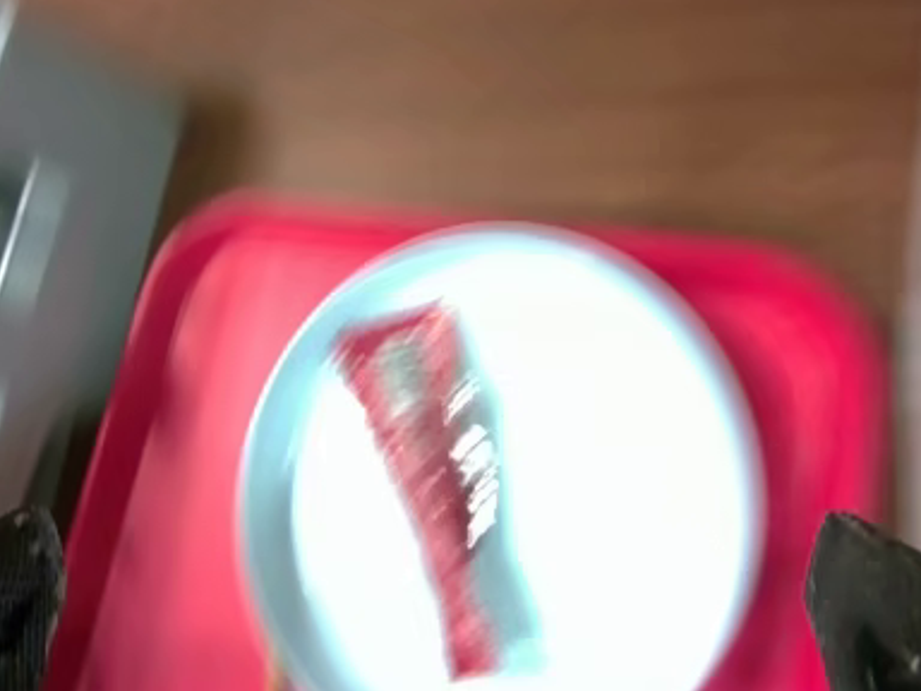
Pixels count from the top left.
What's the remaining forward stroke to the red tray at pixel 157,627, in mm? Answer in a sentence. The remaining forward travel before the fingers are even with the red tray at pixel 157,627 is 159 mm.
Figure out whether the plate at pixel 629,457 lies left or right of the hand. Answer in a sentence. The plate at pixel 629,457 is positioned to the gripper's right.
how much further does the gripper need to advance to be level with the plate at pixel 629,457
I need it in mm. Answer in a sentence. Counting only the direction the gripper points, the plate at pixel 629,457 is ahead of the jaw tips by 141 mm.
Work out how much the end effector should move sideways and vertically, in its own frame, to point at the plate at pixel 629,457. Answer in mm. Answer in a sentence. In the gripper's frame, pointing the fingers straight at the plate at pixel 629,457 calls for a shift of 65 mm right and 98 mm down.
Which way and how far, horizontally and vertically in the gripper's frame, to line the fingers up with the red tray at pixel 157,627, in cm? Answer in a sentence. The sideways and vertical offset from the gripper's axis to the red tray at pixel 157,627 is 11.7 cm left and 20.3 cm down.
